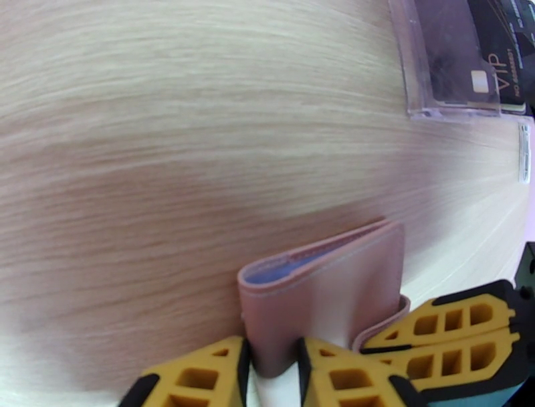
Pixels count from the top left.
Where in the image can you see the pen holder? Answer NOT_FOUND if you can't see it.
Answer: NOT_FOUND
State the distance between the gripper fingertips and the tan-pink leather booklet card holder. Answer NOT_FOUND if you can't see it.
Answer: approximately 29 millimeters
